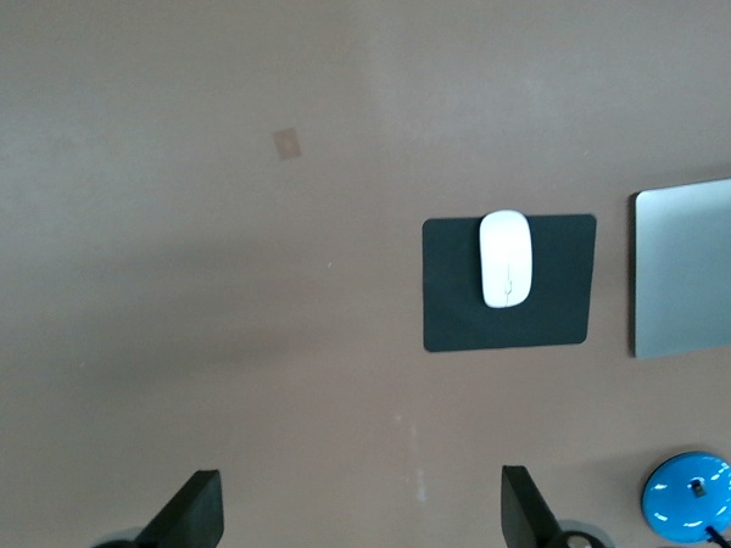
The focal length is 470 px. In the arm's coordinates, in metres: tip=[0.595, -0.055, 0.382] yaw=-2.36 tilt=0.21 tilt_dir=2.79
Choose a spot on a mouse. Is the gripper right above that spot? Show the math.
Mouse: pixel (504, 230)
Spot straight below the gripper: (353, 258)
Offset right in the image ≈ 0.171 m
Offset up in the image ≈ 0.029 m
Image right, in the arm's axes = (cos(yaw), sin(yaw)) = (cos(-2.36), sin(-2.36)) = (-0.710, -0.704)
Image up, in the arm's axes = (-sin(yaw), cos(yaw)) = (0.704, -0.710)
Move = offset right · image right + offset up · image up = 0.171 · (-0.710, -0.704) + 0.029 · (0.704, -0.710) = (-0.101, -0.141) m
New position = tip + move = (0.595, -0.055) + (-0.101, -0.141) = (0.494, -0.196) m
Distance to move = √((-0.101)² + (-0.141)²) = 0.173 m
Lined up (within 0.02 m)? 0.173 ≥ 0.02, so no
